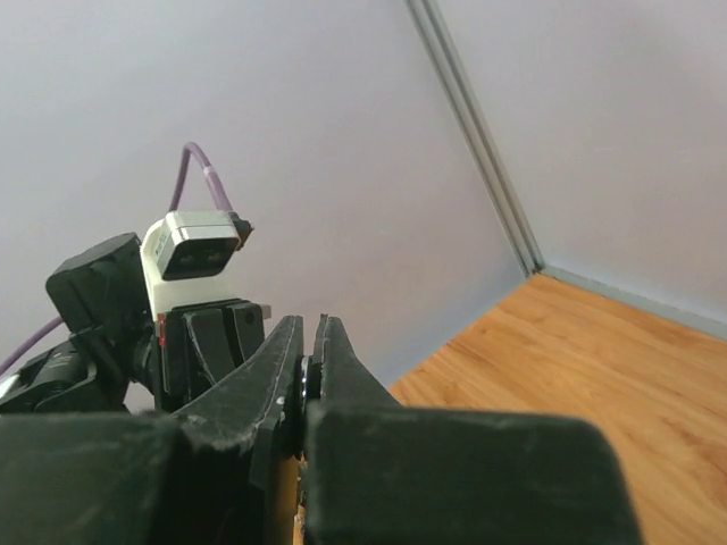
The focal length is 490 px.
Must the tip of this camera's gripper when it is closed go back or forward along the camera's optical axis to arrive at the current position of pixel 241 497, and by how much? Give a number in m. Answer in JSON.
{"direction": "back", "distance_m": 0.094}

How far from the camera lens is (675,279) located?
671 mm

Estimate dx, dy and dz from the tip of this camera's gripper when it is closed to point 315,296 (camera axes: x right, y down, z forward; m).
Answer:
(-0.062, 0.023, 0.648)

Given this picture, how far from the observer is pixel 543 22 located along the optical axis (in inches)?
23.38

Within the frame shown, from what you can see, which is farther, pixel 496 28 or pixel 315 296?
pixel 315 296

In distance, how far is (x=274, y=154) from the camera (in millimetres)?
712

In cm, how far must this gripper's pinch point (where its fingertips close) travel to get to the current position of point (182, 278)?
16.9

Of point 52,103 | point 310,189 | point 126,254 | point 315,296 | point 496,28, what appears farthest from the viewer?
point 315,296

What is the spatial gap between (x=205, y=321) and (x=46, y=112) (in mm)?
493

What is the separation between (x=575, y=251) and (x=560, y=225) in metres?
0.050

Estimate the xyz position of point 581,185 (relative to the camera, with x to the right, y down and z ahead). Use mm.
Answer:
(306, -123, 714)

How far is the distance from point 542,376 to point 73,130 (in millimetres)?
711

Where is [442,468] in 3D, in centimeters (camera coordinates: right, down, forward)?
(0.5, 1.3, 3.2)

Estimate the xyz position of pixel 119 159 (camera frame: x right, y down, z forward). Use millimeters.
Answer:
(-329, -153, 631)

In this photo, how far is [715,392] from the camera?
1.867 feet

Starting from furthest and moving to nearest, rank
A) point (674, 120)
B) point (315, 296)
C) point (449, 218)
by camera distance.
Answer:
point (449, 218) > point (315, 296) > point (674, 120)

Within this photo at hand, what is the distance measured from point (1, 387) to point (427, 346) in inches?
26.48

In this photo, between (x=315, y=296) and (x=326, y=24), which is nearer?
(x=326, y=24)

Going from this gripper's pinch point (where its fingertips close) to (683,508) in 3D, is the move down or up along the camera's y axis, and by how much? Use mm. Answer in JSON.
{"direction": "down", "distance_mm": 208}

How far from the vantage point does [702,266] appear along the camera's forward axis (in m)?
0.621

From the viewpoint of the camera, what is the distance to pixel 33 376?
0.347 metres

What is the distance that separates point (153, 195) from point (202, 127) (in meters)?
0.117

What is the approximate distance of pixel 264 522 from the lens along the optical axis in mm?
67

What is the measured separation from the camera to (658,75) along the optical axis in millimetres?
517

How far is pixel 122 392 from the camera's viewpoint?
0.350 m

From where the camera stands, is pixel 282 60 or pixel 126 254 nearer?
pixel 126 254

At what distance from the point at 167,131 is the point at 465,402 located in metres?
0.570
